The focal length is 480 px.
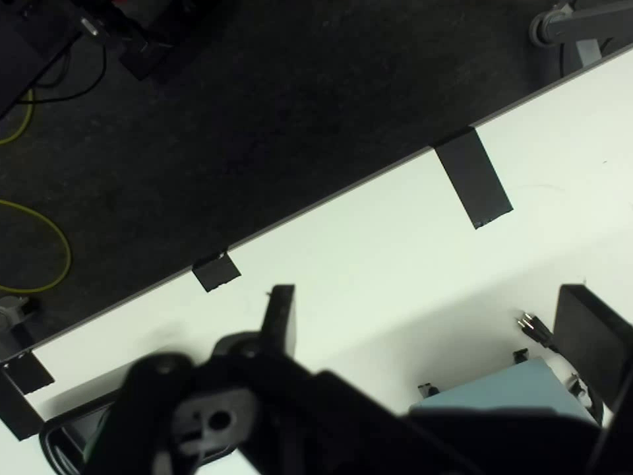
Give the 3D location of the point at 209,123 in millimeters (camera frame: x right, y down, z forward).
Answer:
(-298, -319, 1358)

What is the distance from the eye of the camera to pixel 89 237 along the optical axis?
1465mm

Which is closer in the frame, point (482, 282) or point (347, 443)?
point (347, 443)

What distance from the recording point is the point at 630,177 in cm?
56.7

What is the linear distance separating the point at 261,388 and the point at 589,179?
58.3cm

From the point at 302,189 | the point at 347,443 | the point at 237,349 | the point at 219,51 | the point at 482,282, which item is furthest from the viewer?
the point at 302,189

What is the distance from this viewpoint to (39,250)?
1.470m

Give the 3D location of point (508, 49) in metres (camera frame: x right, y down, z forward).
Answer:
(0.527, -0.516, 1.312)

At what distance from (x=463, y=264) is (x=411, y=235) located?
0.079m

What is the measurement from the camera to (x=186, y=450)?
10.7cm

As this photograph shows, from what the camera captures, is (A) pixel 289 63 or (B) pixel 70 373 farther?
(A) pixel 289 63

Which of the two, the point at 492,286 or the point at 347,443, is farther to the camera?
the point at 492,286

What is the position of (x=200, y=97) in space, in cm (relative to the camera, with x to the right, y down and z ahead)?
(-31.7, -38.2, 133.4)

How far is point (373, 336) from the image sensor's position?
63.4cm

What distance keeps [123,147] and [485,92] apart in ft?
3.372

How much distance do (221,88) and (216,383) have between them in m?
1.312

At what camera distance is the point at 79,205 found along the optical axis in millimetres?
1427

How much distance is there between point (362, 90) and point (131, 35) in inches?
34.82

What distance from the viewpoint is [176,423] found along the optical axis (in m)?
0.094

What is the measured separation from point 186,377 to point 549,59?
4.874 ft

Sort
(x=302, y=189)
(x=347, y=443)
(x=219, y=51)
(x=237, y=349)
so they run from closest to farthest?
(x=347, y=443) < (x=237, y=349) < (x=219, y=51) < (x=302, y=189)

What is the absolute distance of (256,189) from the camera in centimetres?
143.0

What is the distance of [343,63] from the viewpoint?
4.314ft
